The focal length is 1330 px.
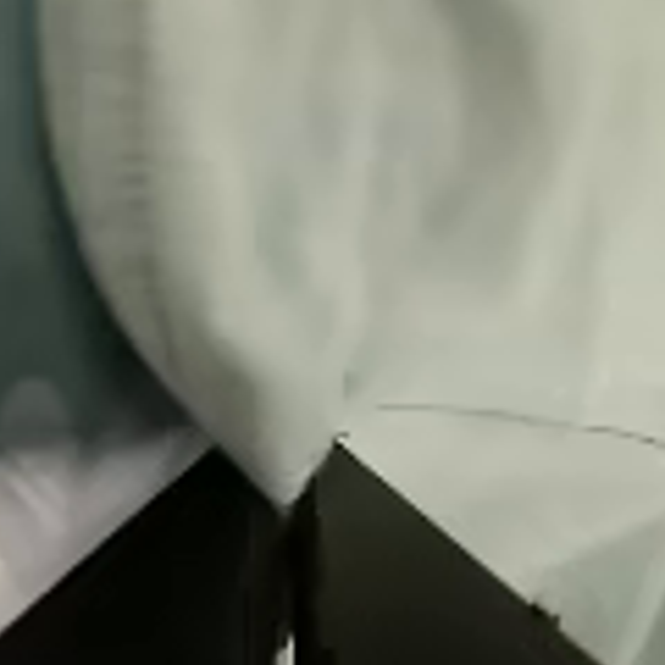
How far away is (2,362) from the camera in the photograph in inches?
5.92

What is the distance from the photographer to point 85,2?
5.31 inches

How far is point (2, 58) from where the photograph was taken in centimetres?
13.2

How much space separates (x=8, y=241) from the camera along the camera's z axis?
0.143 m

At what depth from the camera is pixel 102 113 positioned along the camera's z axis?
0.142 m
